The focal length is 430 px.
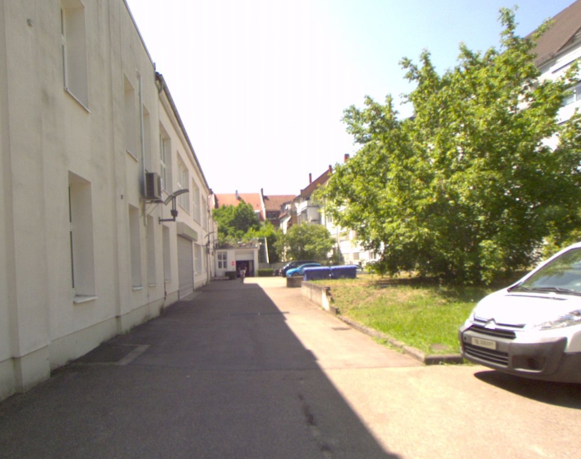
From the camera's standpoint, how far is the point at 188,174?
25748mm

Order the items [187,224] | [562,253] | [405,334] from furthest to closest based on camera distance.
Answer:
[187,224], [405,334], [562,253]

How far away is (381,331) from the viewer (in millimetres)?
8687

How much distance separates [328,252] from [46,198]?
63.6 meters

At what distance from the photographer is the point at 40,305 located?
5.49 meters

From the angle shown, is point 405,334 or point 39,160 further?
point 405,334

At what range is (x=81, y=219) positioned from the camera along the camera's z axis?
26.0 ft

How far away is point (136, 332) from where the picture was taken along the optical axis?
1049 cm

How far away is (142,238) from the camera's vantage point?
40.2ft

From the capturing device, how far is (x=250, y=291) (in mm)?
22642

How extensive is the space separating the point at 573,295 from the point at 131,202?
32.0 feet

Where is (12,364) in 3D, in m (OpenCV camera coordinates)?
(-3.43, 1.64, 4.71)

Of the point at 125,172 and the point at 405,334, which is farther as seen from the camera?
the point at 125,172

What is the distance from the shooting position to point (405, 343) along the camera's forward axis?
7.41 m

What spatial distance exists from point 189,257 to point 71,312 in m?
17.1

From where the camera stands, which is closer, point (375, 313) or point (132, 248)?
point (375, 313)

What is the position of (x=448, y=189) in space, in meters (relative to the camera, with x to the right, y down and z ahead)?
(4.59, -1.11, 13.67)

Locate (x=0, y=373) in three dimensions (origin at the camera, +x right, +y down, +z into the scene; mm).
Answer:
(-3497, 1713, 4569)

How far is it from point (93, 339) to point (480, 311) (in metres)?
6.63

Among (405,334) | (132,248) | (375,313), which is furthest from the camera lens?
(132,248)

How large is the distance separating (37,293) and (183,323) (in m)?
7.57

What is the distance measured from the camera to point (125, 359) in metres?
7.44

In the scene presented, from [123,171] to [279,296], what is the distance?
10120 mm
